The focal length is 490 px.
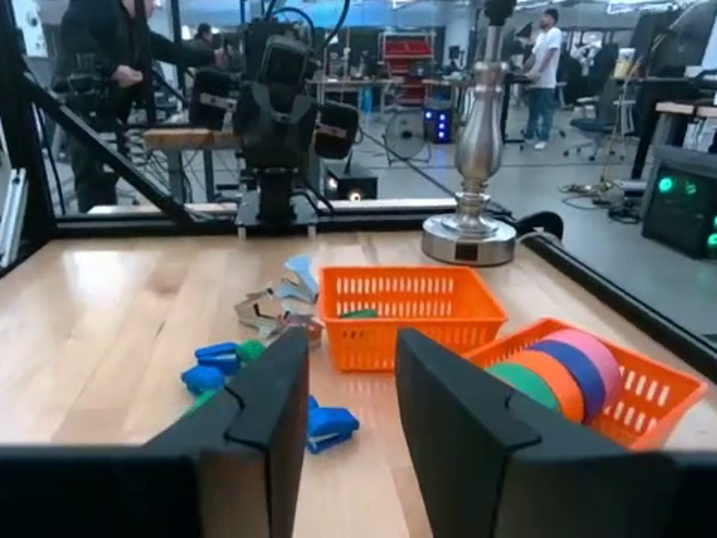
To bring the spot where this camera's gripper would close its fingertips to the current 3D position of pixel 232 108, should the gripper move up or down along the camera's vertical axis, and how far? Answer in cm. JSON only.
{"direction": "up", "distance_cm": 20.1}

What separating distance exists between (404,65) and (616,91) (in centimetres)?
172.2

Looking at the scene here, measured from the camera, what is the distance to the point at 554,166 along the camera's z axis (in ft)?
14.46

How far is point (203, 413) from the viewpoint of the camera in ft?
0.21

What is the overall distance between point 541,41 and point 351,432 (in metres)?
4.57

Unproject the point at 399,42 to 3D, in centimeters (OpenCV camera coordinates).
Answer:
(34.6, -195.3, 422.0)

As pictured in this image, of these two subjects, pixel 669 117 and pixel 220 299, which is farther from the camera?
pixel 669 117

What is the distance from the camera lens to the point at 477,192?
2.163 ft

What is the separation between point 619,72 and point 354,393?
4452 mm

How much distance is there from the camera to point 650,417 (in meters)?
0.35

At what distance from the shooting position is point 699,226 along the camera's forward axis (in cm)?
299.7

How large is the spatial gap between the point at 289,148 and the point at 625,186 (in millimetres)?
3711

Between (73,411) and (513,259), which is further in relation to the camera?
(513,259)

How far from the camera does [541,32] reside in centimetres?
414.1

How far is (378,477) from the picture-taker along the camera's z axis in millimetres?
310

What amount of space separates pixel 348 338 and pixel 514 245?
40.9cm

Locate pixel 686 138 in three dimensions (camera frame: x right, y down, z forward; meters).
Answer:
(2.233, -0.896, 3.520)

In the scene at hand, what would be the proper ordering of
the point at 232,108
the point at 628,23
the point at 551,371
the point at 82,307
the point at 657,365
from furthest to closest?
the point at 628,23 > the point at 232,108 > the point at 82,307 > the point at 657,365 > the point at 551,371

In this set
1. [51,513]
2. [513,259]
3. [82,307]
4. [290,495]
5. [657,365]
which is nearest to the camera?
[51,513]

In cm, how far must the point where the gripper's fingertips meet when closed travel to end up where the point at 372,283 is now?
38.0

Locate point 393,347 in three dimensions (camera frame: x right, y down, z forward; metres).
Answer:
(0.028, 0.064, 0.405)

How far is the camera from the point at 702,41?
3.52 metres

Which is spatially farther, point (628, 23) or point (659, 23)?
point (628, 23)

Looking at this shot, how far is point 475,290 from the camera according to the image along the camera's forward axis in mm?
469

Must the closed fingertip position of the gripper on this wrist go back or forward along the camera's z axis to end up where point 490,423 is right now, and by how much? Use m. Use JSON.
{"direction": "back", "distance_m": 0.043}

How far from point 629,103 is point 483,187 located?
13.108 feet

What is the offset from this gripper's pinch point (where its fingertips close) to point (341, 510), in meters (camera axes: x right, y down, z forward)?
(-0.011, 0.123, 0.174)
